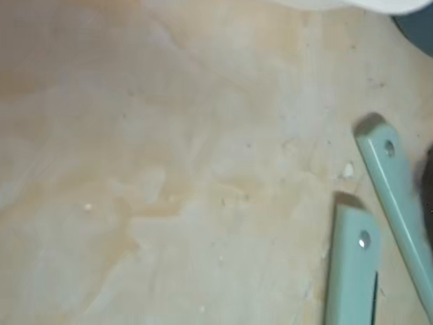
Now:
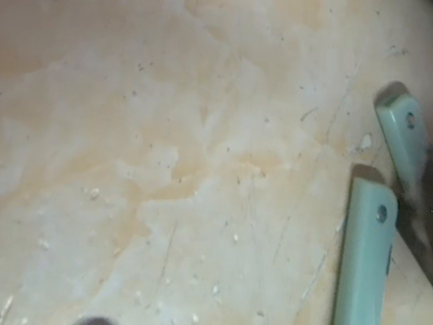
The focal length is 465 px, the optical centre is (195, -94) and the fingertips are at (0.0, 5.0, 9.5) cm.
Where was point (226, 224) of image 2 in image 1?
[212, 244]
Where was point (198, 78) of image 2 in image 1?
[183, 104]
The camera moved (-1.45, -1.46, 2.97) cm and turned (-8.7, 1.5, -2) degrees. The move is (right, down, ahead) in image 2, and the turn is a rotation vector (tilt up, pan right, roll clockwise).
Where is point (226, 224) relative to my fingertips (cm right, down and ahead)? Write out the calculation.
Match in image 1: (212, 244)
Lens distortion: small
Without the rotation = (212, 244) rotated by (8.7, -1.5, 2) degrees = (189, 146)
Disparity in y = 146 - 224 = -78 px
Pixels from centre = 146 - (-94) = 240 px
Depth = (focal length * move down - pixels from centre * move ahead) / disparity = (465 * (-1.46) - 240 * 2.97) / (-78) = (-678.9 - 712.8) / (-78) = -1391.7 / (-78) = 17.8 cm
Right of the camera: about 1.2 cm
Down from the camera: about 11.4 cm
From the fingertips = (right, down, depth) - fingertips = (1.2, 11.4, 17.8) - (0.0, 5.0, 9.5) = (1.2, 6.4, 8.3) cm
Between the fingers? no
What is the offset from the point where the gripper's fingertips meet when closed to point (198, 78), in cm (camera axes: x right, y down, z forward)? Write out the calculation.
Match in image 1: (183, 104)
Lens distortion: small
Without the rotation = (183, 104) rotated by (8.7, -1.5, 2) degrees = (166, 25)
Disparity in y = 25 - 78 = -53 px
Pixels from centre = 25 - (-94) = 119 px
Depth = (focal length * move down - pixels from centre * move ahead) / disparity = (465 * (-1.46) - 119 * 2.97) / (-53) = (-678.9 - 353.43) / (-53) = -1032.33 / (-53) = 19.5 cm
Right of the camera: about 0.1 cm
Down from the camera: about 6.7 cm
From the fingertips = (right, down, depth) - fingertips = (0.1, 6.7, 19.5) - (0.0, 5.0, 9.5) = (0.1, 1.7, 10.0) cm
Between the fingers? no
